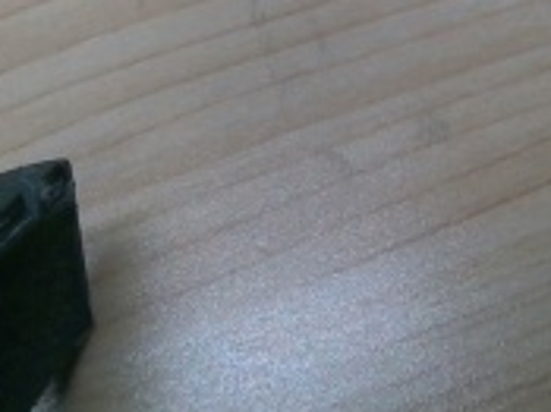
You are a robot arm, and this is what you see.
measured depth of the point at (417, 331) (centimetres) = 11.3
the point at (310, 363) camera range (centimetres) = 11.3
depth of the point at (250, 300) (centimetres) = 11.8
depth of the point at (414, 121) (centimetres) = 12.5
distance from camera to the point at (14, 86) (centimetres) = 13.6
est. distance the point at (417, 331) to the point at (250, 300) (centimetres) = 2.8
